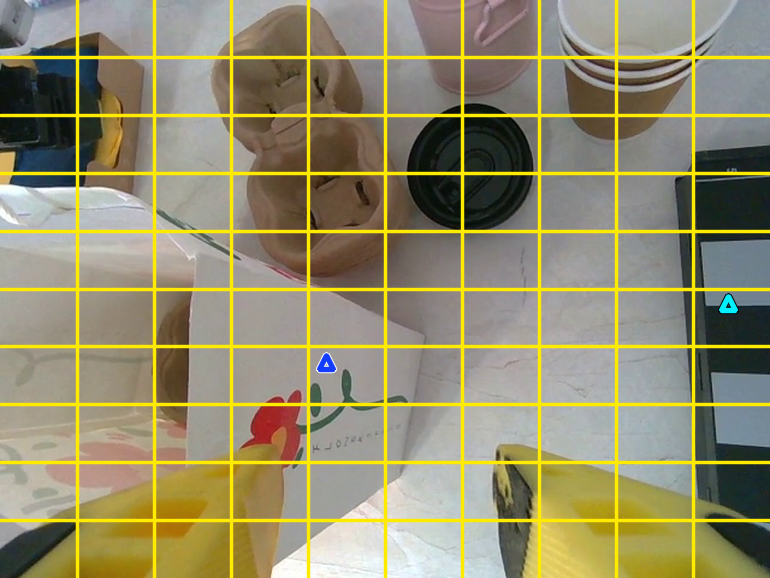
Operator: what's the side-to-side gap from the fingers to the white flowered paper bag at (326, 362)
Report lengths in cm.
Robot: Left: 2.5 cm
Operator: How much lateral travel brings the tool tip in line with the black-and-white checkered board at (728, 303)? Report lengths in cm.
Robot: Right: 20.5 cm
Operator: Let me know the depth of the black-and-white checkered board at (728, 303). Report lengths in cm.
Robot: 27.8 cm
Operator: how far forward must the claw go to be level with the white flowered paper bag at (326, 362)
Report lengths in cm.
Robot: 10.5 cm
